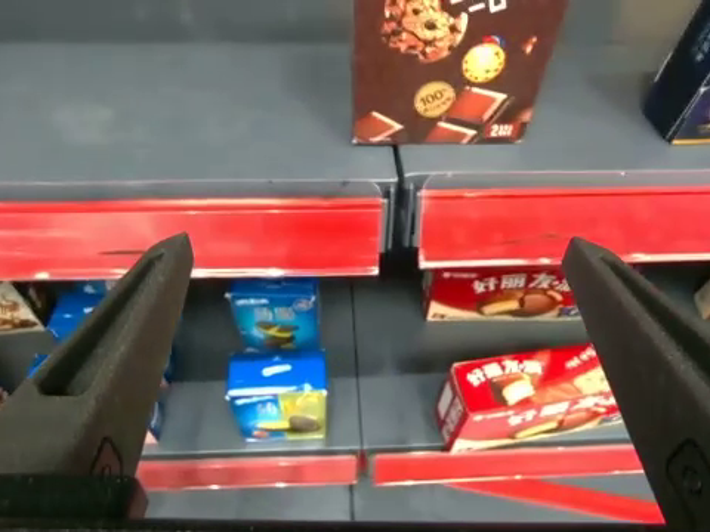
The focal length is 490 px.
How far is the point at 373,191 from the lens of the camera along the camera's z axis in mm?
239

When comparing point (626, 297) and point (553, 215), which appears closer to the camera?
point (626, 297)

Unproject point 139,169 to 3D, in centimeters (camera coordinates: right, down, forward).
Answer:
(-10.7, -4.8, 23.9)

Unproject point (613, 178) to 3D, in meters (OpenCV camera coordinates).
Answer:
(0.128, -0.044, 0.242)

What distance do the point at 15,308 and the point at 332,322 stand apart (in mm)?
388

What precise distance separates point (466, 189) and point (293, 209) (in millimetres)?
85

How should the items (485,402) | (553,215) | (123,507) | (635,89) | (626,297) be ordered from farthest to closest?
(485,402)
(635,89)
(553,215)
(626,297)
(123,507)

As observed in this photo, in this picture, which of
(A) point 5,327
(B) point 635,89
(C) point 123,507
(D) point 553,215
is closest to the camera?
(C) point 123,507

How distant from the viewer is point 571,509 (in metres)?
0.56

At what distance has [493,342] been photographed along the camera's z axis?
0.66 meters

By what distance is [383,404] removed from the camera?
0.60m

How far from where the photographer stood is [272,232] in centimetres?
24.0

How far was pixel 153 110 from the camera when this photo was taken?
269mm

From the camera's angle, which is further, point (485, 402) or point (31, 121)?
point (485, 402)

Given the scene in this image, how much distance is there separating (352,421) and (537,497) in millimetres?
233

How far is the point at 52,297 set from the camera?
0.61 m

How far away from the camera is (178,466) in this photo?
0.55 m

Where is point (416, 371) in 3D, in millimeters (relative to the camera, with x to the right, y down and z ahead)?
(79, 137, 629)

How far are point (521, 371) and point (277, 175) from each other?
38.2 cm

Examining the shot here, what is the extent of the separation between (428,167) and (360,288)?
18.31 inches

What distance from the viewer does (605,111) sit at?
276 millimetres

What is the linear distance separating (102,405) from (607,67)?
34.0 cm

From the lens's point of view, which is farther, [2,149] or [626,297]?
[2,149]
